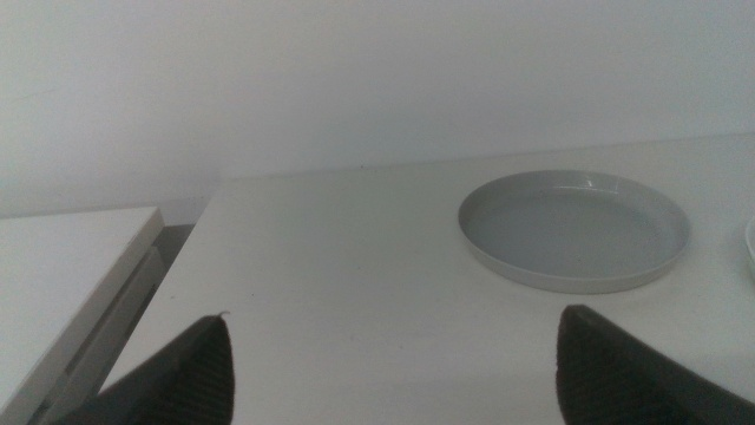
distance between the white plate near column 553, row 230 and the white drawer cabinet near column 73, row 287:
44 cm
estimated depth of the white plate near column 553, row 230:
49 cm
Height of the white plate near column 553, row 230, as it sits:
2 cm
